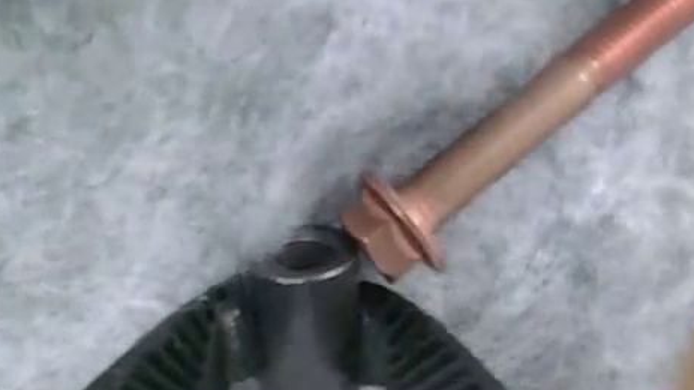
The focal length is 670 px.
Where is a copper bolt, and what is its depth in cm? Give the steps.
Position in the image: (394, 222)
Endpoints: (364, 249), (675, 35)
Size in pixels = √((675 − 364)² + (249 − 35)²) = 378 px
True size ≈ 7.4 cm
Depth = focal length × true size / size in pixels = 670 × 7.4 / 378 = 13.1 cm
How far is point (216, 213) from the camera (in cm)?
12.0
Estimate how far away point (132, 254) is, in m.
0.118
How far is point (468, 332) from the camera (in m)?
0.143
